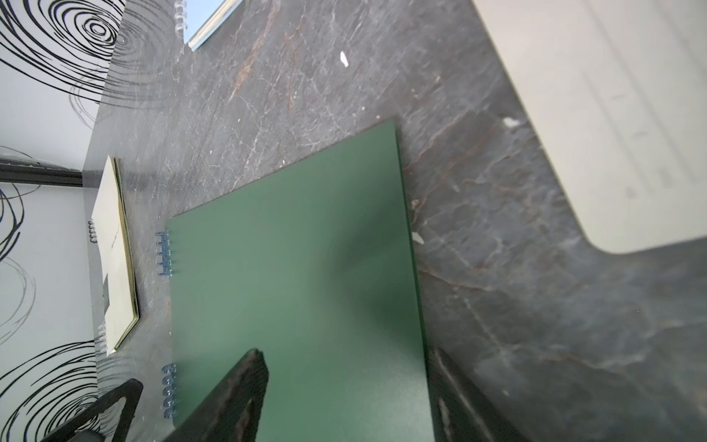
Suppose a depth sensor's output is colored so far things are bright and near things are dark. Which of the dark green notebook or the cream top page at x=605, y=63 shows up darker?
the cream top page
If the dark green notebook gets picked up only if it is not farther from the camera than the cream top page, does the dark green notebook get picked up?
no
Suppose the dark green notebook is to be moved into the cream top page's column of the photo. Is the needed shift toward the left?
no
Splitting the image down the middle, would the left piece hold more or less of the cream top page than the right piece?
less
